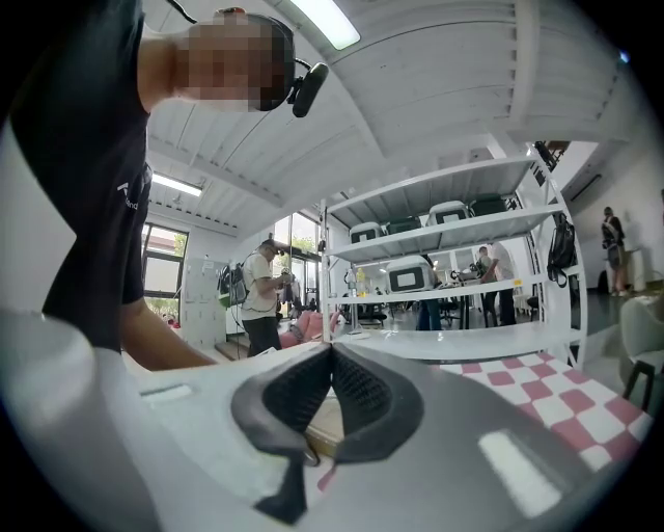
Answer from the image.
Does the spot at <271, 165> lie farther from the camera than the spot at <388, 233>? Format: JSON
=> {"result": true}
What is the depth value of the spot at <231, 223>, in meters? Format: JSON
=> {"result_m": 3.80}
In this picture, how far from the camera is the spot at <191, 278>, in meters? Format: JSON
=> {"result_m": 2.64}
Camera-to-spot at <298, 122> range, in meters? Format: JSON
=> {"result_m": 1.49}
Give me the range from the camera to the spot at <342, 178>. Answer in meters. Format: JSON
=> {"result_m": 2.26}
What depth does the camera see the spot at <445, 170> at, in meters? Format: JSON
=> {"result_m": 0.98}
